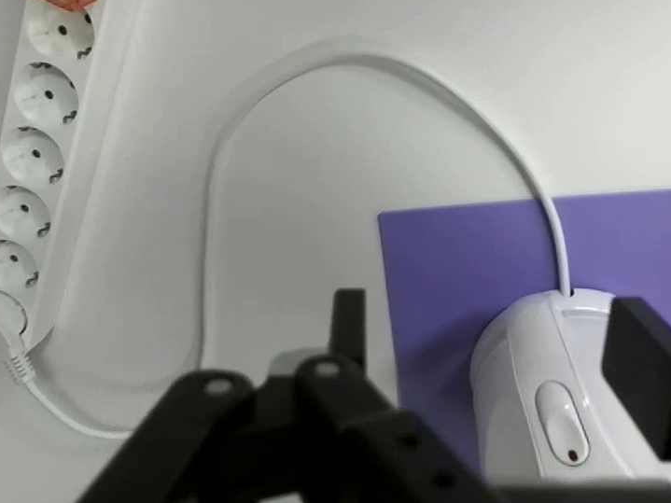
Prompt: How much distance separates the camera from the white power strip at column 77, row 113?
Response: 41.7 centimetres

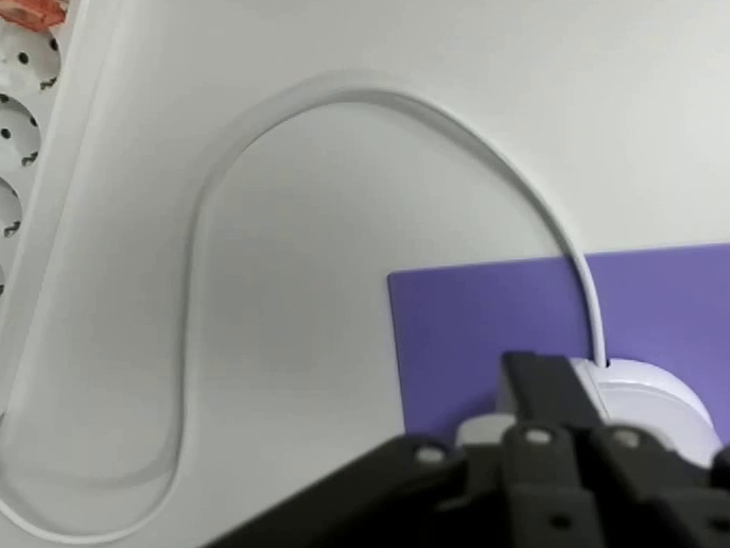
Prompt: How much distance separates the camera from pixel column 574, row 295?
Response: 45.0 centimetres

